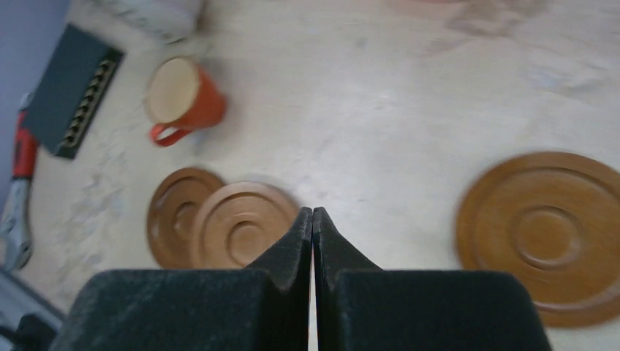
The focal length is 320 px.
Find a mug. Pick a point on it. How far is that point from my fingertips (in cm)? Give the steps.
Where the fingertips would meet: at (312, 213), depth ≈ 15.0 cm
Mug: at (183, 100), depth ≈ 27.5 cm
Forward = object depth - fingertip depth = 27.5 - 15.0 = 12.5 cm
Right of the fingertips ≈ -11.3 cm
Down from the fingertips ≈ -8.5 cm
Distance = √(forward² + right² + down²) = √(12.5² + (-11.3)² + (-8.5)²) = 18.9 cm
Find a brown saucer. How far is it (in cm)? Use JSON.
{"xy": [539, 219], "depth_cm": 20.2}
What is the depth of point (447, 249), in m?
0.228
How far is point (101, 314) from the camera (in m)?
0.032
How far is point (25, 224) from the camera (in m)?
0.430
